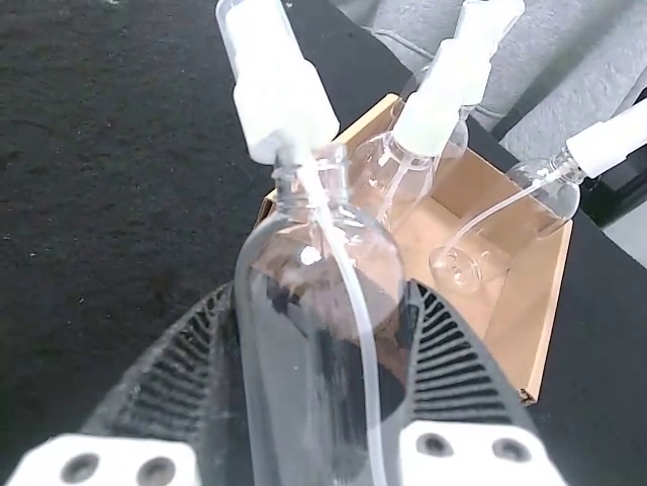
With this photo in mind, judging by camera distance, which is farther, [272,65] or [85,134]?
[85,134]

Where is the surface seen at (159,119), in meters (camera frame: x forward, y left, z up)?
(0.322, 0.111, 0.083)

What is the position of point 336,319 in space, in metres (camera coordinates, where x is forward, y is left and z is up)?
(0.110, -0.004, -0.020)

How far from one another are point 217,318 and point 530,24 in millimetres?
629

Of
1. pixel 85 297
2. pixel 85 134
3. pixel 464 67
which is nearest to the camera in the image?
pixel 464 67

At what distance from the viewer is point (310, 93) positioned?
0.10 m

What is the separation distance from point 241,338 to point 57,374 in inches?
4.93

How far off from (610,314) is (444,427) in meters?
0.34

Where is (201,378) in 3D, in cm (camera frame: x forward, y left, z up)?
(10.1, 2.5, -3.1)

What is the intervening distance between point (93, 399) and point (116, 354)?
21mm

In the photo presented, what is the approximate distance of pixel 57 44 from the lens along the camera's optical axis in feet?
1.10

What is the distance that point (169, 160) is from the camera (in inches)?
11.76

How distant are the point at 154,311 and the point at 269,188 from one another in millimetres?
120

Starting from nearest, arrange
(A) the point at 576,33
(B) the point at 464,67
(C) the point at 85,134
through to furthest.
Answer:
(B) the point at 464,67 → (C) the point at 85,134 → (A) the point at 576,33

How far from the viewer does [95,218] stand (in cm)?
25.1

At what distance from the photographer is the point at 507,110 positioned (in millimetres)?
656

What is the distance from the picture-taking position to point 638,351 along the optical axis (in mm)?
343

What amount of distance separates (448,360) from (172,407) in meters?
0.06

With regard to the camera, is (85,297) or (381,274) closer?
(381,274)

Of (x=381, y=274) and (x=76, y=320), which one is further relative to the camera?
(x=76, y=320)

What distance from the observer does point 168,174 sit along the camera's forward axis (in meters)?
0.29

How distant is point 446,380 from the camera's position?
0.313 ft

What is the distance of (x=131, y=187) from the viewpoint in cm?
27.2
